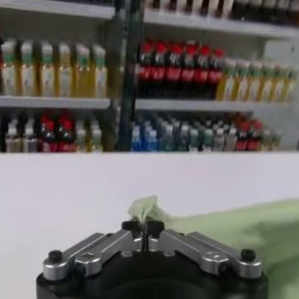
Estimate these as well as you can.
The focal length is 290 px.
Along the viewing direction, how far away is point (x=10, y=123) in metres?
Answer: About 1.25 m.
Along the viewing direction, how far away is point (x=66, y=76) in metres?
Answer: About 1.19 m.
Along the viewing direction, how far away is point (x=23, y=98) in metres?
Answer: About 1.13 m.
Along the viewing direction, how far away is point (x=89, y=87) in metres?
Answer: About 1.25 m.
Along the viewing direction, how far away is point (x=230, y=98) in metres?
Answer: About 1.48 m.
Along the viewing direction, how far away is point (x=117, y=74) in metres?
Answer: About 1.18 m.
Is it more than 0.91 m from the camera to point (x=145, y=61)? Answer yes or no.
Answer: Yes.
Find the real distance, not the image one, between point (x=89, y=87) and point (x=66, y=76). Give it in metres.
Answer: About 0.11 m.
